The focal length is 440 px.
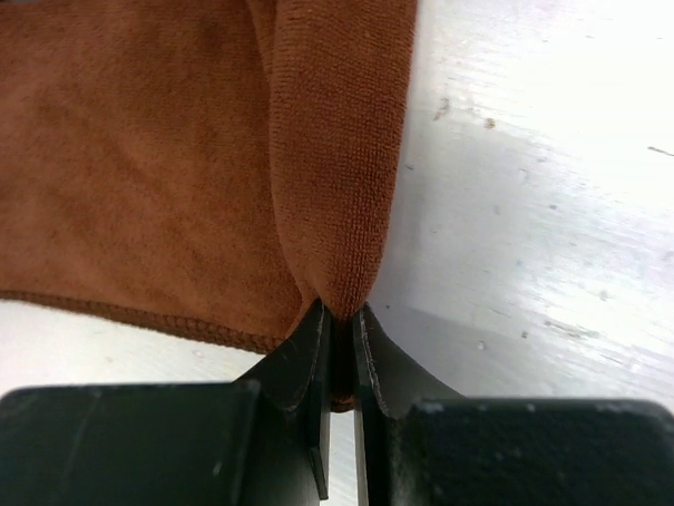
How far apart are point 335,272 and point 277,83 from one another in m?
0.06

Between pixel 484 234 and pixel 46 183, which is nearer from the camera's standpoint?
pixel 484 234

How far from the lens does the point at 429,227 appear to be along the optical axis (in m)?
0.14

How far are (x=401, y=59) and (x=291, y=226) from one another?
0.194 feet

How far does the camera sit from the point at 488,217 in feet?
0.45

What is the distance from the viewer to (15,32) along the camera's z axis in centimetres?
17.5

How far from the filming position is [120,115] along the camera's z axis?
0.541ft

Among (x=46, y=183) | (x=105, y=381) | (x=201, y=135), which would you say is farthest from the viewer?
(x=105, y=381)

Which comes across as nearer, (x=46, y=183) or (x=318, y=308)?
(x=318, y=308)

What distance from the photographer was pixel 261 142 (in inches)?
5.89

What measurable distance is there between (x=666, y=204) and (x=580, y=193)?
23 mm

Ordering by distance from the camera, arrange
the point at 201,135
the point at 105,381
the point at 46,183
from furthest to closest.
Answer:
1. the point at 105,381
2. the point at 46,183
3. the point at 201,135

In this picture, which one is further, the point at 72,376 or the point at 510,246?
the point at 72,376

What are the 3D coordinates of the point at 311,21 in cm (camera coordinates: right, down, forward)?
(-0.7, -6.6, 12.5)

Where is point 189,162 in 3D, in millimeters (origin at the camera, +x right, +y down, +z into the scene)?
(-53, -33, 160)

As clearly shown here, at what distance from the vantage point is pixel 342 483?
177 millimetres

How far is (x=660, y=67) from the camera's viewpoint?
0.379ft

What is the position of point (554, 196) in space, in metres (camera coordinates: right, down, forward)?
(0.066, -0.017, 0.130)

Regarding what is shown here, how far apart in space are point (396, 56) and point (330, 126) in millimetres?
28

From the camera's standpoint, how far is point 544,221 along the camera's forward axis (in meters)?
0.13

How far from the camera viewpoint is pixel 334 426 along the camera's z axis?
172 mm

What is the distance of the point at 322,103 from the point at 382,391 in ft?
0.28

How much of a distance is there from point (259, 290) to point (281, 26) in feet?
0.28
